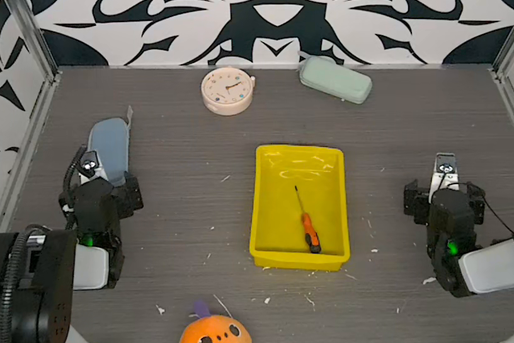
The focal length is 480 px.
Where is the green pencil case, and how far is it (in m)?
(352, 85), 1.167 m
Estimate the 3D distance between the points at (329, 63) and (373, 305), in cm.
60.5
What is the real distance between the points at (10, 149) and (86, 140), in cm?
19.0
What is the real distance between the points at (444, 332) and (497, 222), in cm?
21.2
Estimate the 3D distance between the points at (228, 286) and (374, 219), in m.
0.318
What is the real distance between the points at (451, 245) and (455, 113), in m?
0.527
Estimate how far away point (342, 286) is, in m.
0.881
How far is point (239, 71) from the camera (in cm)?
118.6
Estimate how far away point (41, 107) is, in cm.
122.5
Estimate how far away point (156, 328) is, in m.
0.842
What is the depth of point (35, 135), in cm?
115.4
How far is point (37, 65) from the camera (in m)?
1.242
